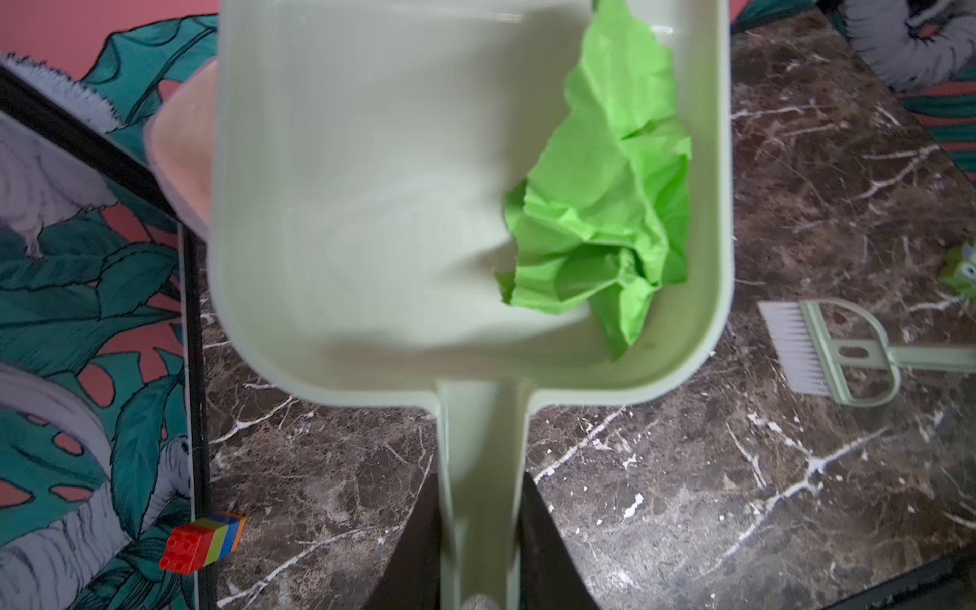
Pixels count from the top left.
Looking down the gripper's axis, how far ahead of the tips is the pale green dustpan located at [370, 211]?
42 millimetres.
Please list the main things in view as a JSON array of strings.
["dustpan", "crumpled paper", "brush", "multicoloured cube", "marble-patterned surface", "leaf-patterned fabric", "black gripper fingers"]
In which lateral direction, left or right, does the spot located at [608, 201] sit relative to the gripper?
Right.
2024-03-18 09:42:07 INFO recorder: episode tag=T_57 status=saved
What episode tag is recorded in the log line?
T_57
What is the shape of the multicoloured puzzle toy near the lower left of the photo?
A cube
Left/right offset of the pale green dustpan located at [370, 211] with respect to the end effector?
Left: 31 millimetres.
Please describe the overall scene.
A pale dustpan holding a crumpled piece of bright green paper is held above a dark, marble-patterned surface. A small brush lies to the right, and a multicoloured cube sits near the lower left. Fabric with a pattern of leaves is visible along the left side and in the upper corners.
